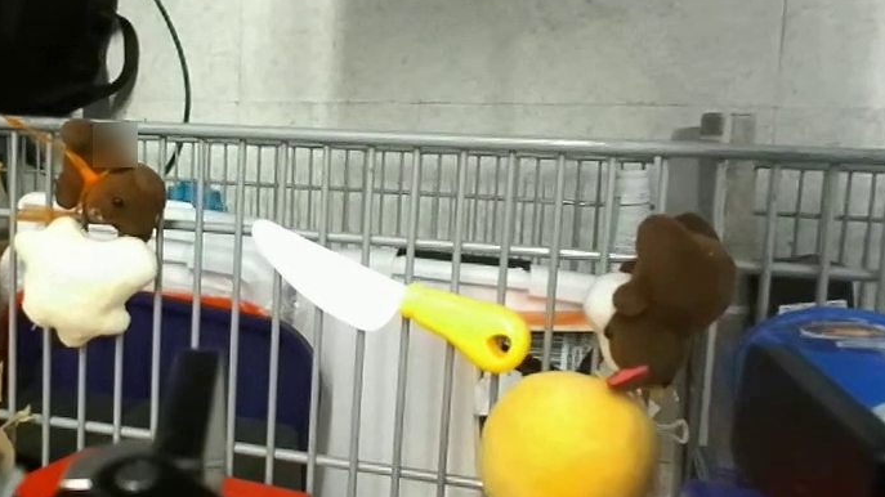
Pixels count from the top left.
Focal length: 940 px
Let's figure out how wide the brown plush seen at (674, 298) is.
33 mm
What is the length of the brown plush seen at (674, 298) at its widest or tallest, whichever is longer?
60 mm
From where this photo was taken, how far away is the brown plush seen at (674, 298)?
341 mm
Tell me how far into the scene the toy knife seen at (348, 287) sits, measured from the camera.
415 mm
